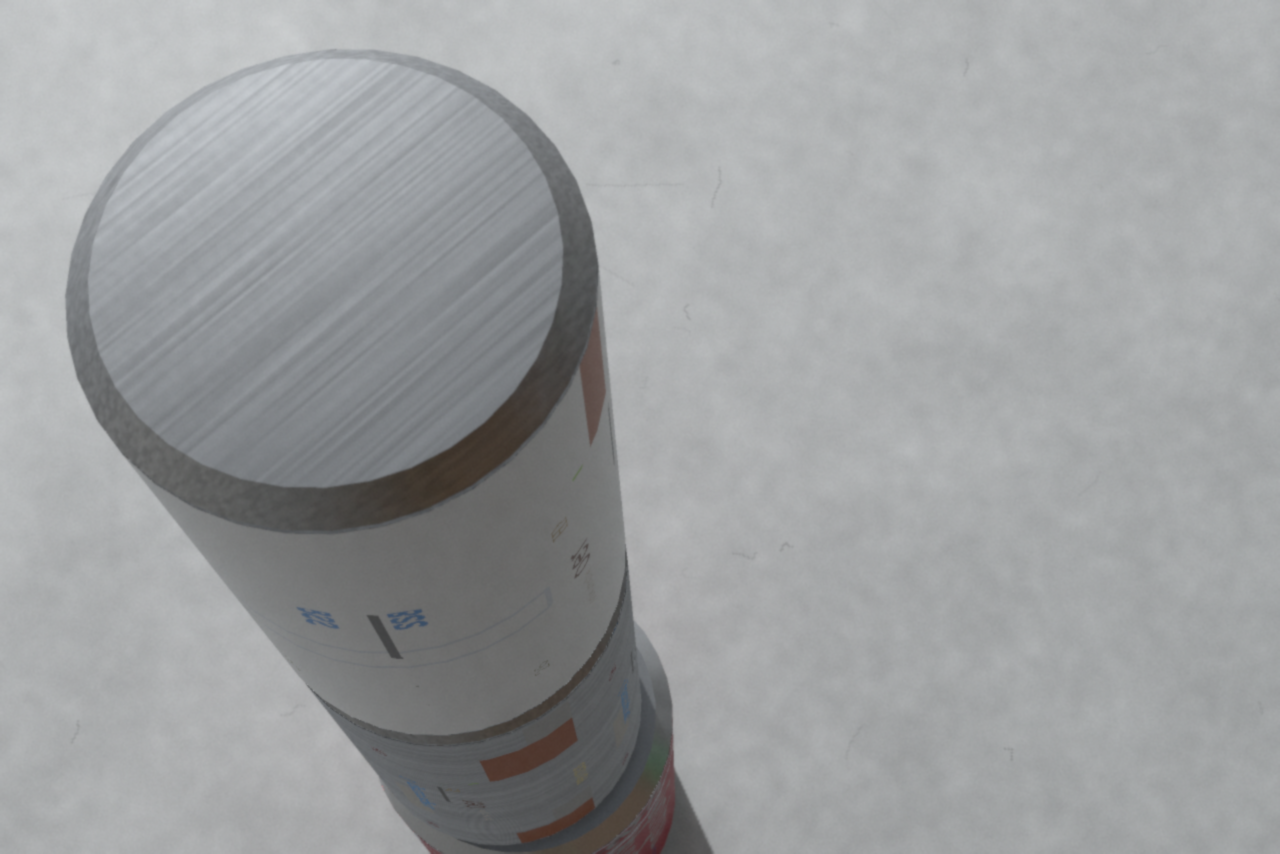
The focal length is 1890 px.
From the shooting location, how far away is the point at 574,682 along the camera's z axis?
1.112 ft

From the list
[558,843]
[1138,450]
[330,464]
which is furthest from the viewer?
[1138,450]

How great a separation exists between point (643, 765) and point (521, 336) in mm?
244

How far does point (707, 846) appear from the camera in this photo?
554mm

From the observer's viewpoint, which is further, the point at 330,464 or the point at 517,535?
the point at 517,535

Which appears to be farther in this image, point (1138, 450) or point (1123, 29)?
point (1123, 29)

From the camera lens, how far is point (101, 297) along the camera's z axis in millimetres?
230

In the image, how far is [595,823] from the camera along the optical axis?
44.8cm

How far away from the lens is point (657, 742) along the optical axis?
1.494 ft

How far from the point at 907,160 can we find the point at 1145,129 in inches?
3.19

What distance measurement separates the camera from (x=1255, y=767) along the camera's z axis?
1.832ft

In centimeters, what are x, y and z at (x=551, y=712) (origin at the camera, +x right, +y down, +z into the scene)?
(-1.6, 5.1, 34.0)

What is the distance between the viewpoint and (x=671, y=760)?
1.576ft

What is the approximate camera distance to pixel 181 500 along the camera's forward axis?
0.739 feet

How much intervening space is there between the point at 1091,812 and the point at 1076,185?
20.8cm

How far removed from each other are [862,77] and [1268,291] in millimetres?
152

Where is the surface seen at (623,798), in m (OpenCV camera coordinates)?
(-0.004, 0.088, 0.450)
